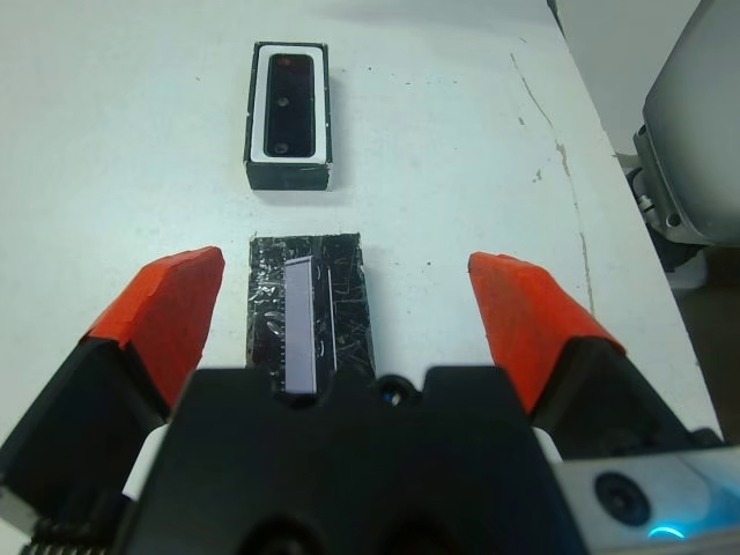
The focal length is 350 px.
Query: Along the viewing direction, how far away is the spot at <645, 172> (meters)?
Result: Roughly 0.258 meters.
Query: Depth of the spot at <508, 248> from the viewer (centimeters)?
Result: Roughly 20.1 centimeters.
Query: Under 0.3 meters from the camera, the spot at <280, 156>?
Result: Yes.
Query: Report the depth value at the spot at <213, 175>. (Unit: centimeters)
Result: Roughly 21.1 centimeters.
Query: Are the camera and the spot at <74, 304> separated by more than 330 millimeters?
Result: No.
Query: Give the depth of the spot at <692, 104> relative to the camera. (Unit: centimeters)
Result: Roughly 21.0 centimeters.
